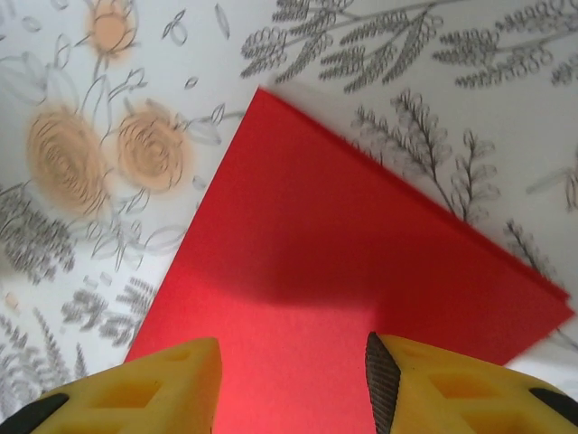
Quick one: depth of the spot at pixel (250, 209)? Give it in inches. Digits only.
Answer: 4.2
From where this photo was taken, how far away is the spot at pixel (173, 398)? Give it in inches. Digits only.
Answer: 2.4
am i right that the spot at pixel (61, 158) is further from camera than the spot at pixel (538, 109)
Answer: yes
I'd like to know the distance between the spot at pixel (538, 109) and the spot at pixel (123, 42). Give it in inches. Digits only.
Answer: 4.5
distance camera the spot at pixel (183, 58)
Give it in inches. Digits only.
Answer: 4.0
